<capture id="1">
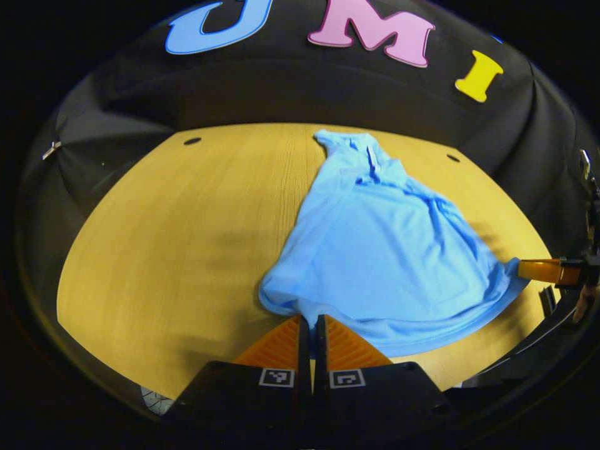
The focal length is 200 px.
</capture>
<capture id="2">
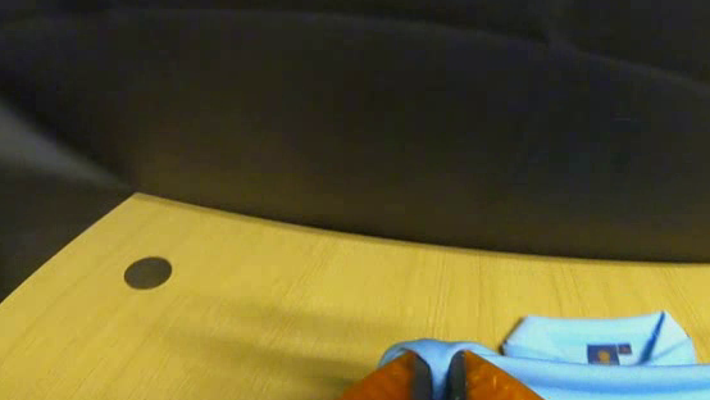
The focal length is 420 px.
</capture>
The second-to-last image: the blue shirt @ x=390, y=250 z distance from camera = 20.8cm
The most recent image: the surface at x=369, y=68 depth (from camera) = 25.9cm
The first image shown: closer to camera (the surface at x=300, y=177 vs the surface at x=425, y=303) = the surface at x=425, y=303
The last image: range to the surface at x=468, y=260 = 37.7cm
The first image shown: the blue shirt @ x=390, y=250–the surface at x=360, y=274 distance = 5.2cm
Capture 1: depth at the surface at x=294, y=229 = 22.6cm
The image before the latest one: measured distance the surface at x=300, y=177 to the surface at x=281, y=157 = 9.2cm
